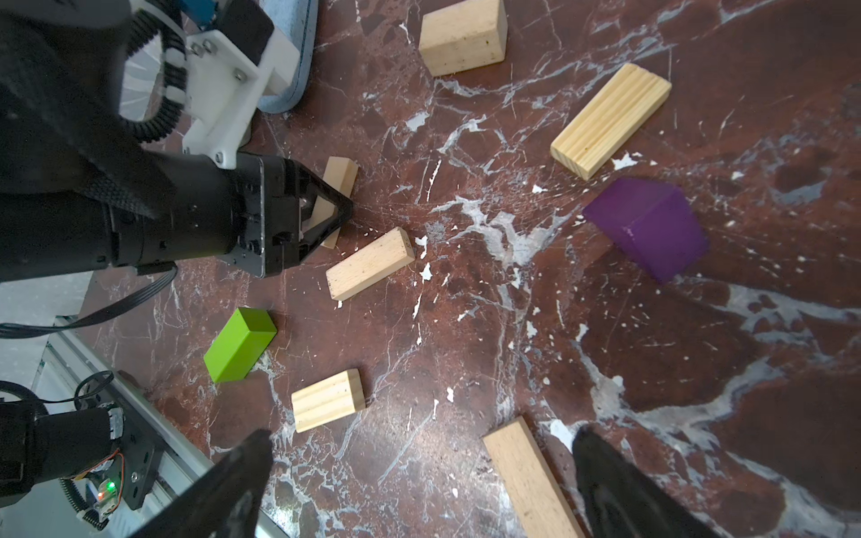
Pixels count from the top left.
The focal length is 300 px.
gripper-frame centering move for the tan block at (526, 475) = right by 61 mm; down by 84 mm
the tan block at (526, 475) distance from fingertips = 111 mm
